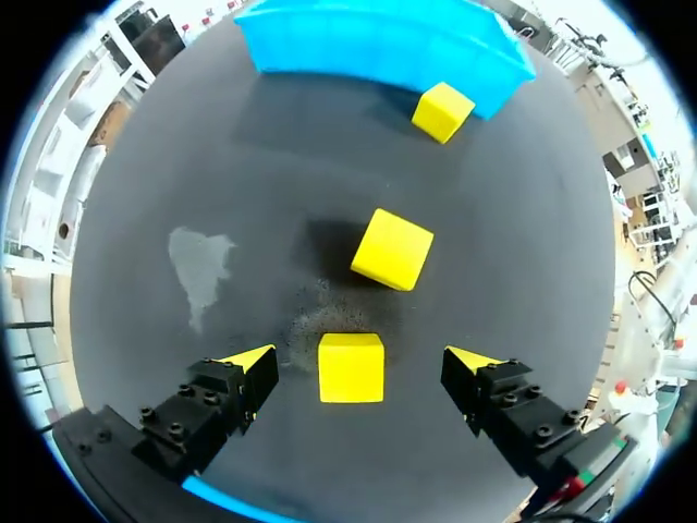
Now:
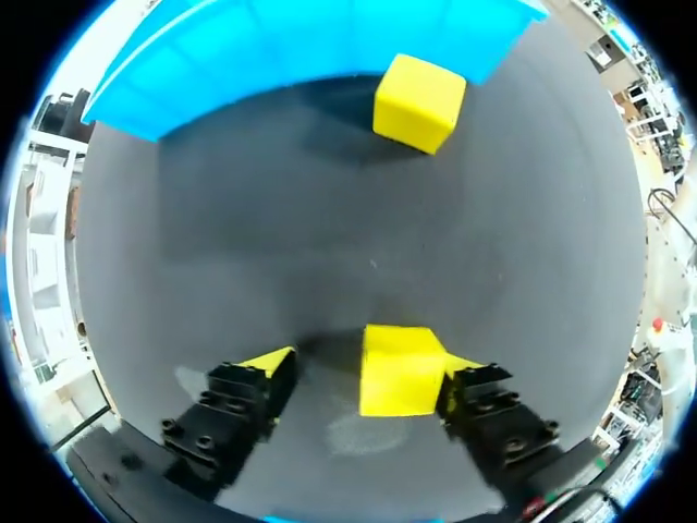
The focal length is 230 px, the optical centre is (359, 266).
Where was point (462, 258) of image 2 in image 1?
[448, 209]
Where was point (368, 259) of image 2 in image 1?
[385, 185]
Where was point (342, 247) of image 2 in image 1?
[370, 172]
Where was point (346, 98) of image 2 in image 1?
[402, 99]
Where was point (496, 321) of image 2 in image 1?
[467, 269]
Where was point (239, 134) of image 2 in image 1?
[326, 92]
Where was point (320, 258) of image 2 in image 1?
[353, 173]
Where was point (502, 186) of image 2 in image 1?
[486, 181]
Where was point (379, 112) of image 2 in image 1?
[420, 106]
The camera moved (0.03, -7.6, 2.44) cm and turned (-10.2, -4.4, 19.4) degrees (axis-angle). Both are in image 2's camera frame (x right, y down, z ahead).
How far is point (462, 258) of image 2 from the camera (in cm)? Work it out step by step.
Match in image 1: (448, 209)
Lens distortion: too large to triangulate
Estimated depth ~ 10.1 cm
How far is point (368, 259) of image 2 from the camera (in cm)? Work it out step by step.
Match in image 1: (385, 185)
Lens distortion: small
Without the rotation = (385, 185) rotated by (10.2, 4.4, -19.4) degrees = (367, 128)
Disparity in y = 128 - 259 = -131 px
Pixels from centre = 128 - 266 = -138 px
Depth = (focal length * move down - pixels from centre * move ahead) / disparity = (230 * (-7.6) - (-138) * 2.44) / (-131) = (-1748 - (-336.72)) / (-131) = -1411.28 / (-131) = 10.8 cm
